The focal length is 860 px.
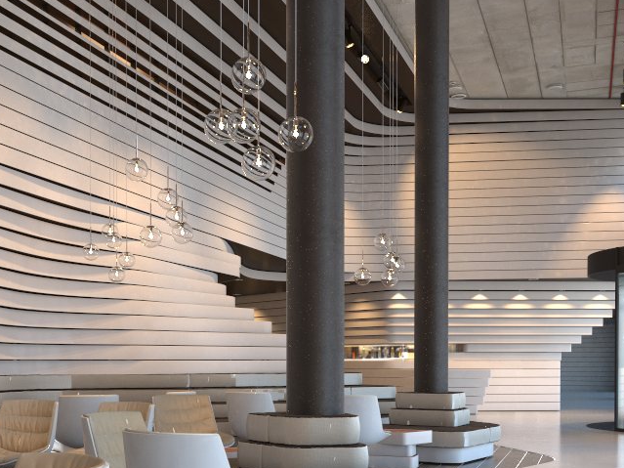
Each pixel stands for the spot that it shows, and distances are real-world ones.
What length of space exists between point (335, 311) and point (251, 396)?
3062 mm

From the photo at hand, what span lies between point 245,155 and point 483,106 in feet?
45.5

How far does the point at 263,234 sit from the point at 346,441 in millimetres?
9358

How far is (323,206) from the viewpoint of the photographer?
5536mm

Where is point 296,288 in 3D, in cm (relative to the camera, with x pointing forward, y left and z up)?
(550, 10, -34)

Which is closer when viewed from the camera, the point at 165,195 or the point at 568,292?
the point at 165,195

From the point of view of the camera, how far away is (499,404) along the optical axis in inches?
729

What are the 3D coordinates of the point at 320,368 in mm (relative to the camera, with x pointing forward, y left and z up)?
(5383, -59, -841)

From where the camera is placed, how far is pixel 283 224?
1542cm

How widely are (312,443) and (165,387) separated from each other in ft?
17.7

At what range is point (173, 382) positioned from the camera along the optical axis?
10.2 m

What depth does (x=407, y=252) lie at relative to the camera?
17.8 metres

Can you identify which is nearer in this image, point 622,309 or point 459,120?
point 622,309

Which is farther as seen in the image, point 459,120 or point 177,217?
point 459,120

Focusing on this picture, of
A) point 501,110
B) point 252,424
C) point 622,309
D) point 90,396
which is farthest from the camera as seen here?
point 501,110

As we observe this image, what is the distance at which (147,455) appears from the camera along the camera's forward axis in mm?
3408

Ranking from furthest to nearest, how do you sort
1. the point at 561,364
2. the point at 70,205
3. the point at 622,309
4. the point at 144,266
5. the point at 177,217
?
the point at 561,364
the point at 622,309
the point at 144,266
the point at 70,205
the point at 177,217

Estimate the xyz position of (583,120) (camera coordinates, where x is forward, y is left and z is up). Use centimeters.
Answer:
(1781, -525, 213)

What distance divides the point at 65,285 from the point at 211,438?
6587mm

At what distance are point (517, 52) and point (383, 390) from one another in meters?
6.66

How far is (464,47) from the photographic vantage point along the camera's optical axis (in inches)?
585

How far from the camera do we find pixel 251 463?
17.5 ft

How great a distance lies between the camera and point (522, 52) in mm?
15157
